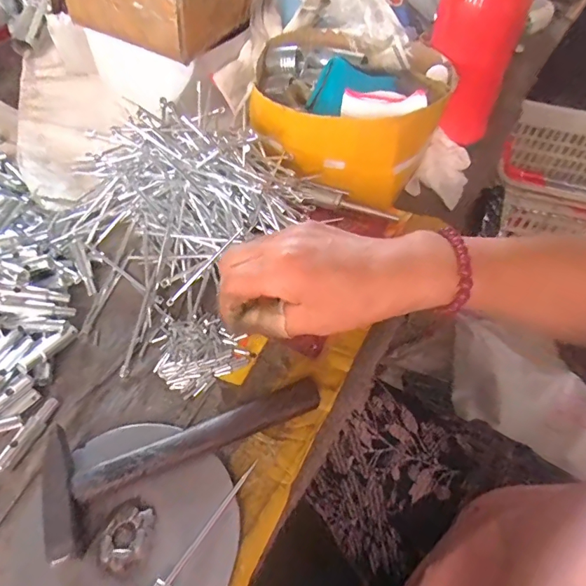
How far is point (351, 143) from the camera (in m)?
0.38
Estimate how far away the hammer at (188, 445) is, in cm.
28.1
